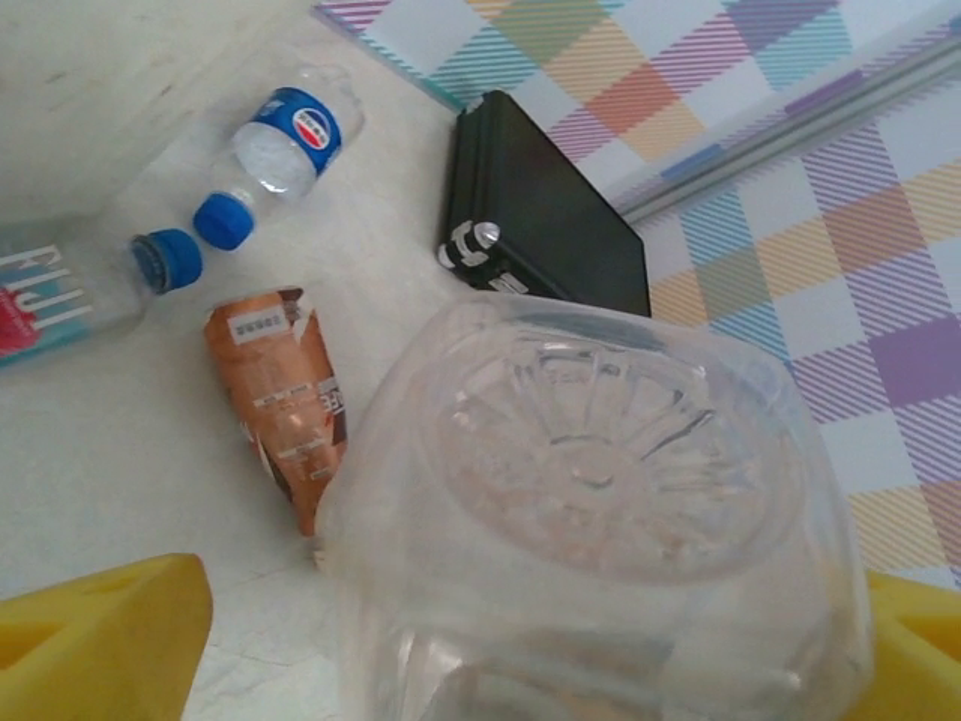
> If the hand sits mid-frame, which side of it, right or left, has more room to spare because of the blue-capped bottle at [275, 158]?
right
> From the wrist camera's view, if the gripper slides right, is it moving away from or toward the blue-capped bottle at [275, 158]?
away from
